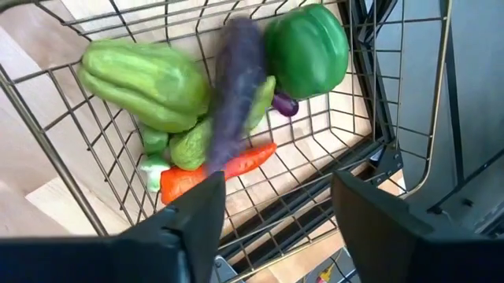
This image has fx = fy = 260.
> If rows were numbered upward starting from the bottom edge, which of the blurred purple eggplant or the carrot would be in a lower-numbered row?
the carrot
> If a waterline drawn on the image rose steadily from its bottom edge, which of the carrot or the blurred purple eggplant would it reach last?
the blurred purple eggplant
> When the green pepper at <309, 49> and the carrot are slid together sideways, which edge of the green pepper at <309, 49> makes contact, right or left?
left
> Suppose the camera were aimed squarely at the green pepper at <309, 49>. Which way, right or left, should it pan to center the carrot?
left
